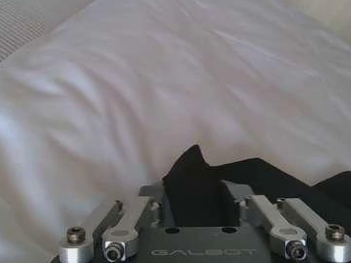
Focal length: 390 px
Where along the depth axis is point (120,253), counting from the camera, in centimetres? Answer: 12.0cm
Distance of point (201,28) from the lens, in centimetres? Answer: 51.0cm
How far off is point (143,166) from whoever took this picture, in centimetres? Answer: 21.9cm
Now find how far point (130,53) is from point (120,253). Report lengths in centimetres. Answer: 21.7cm
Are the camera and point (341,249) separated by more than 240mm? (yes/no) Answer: no
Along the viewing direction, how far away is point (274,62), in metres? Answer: 0.531m
